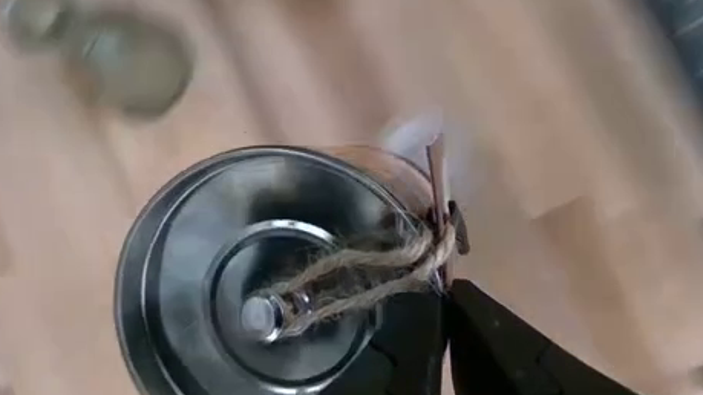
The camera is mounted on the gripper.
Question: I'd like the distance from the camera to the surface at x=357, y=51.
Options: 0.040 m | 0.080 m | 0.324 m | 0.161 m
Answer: 0.324 m

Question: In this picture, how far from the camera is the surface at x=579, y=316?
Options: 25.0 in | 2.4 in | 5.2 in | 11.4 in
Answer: 11.4 in

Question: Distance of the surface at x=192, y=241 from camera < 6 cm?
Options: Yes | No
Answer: No

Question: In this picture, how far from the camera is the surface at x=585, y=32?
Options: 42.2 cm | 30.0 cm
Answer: 30.0 cm

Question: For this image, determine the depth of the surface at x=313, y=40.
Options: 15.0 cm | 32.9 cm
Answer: 32.9 cm

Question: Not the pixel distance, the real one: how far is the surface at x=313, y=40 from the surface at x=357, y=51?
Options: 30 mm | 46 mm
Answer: 30 mm

